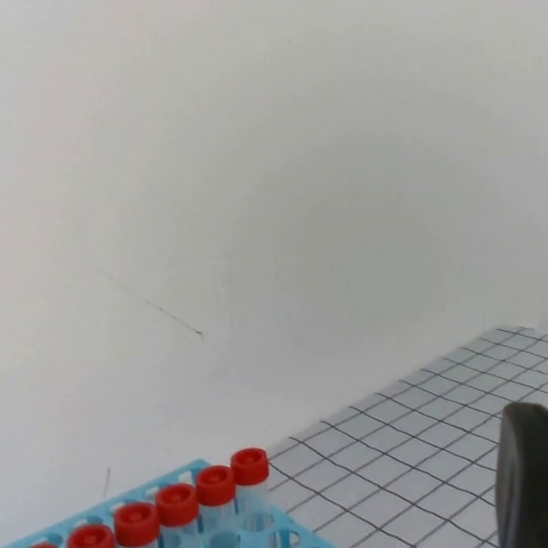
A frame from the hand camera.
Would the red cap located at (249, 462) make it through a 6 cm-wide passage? Yes
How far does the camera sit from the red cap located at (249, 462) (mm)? 516 mm
